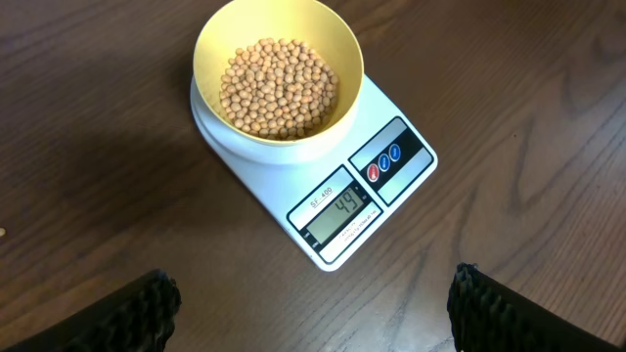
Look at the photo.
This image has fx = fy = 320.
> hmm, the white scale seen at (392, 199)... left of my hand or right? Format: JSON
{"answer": "right"}
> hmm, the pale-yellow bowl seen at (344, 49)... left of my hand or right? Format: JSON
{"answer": "right"}
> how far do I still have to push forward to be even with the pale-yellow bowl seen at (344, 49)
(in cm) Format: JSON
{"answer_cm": 19.3}
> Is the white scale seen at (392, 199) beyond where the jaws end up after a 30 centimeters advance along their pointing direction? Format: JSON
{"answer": false}
